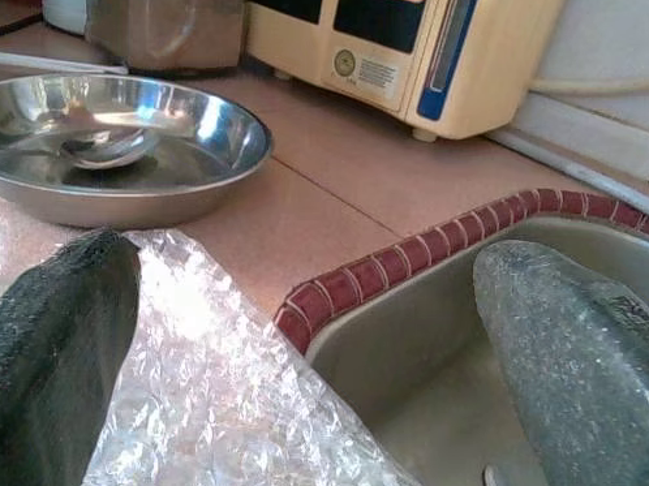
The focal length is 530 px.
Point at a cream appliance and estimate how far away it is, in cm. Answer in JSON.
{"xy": [428, 25], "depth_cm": 33.5}
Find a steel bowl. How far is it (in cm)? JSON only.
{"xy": [214, 145], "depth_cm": 30.3}
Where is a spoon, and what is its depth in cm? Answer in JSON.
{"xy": [106, 149], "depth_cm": 28.9}
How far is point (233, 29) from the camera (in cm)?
43.6
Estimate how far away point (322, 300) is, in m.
0.222
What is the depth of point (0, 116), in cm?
28.0
